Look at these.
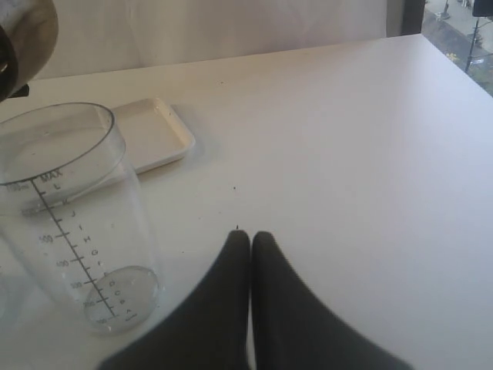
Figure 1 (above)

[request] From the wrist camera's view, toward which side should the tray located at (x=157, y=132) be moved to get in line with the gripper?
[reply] right
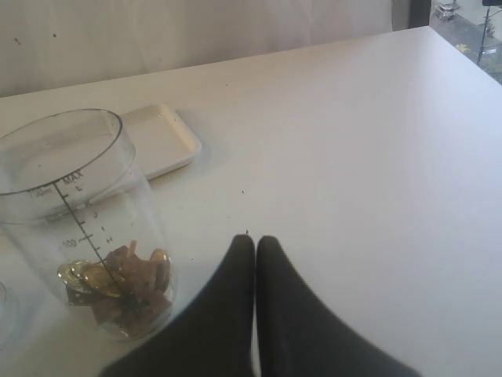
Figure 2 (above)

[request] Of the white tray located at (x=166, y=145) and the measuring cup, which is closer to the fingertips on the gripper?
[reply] the measuring cup
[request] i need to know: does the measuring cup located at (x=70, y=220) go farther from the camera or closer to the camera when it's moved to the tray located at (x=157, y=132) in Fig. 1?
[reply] farther
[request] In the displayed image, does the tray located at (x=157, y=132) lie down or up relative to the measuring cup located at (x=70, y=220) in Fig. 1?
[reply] up
